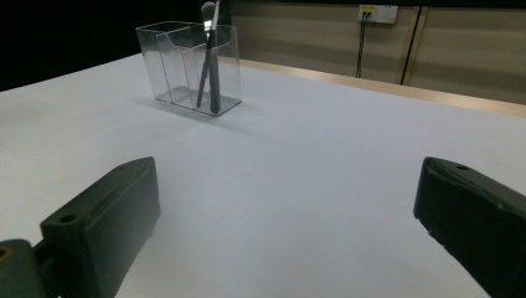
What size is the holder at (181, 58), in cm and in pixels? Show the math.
True size ≈ 12.4 cm
Edges: (186, 22), (192, 109)
Size in pixels = √((192 − 186)² + (109 − 22)²) = 87 px
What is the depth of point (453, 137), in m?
0.289
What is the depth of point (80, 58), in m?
0.858
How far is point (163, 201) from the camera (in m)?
0.227
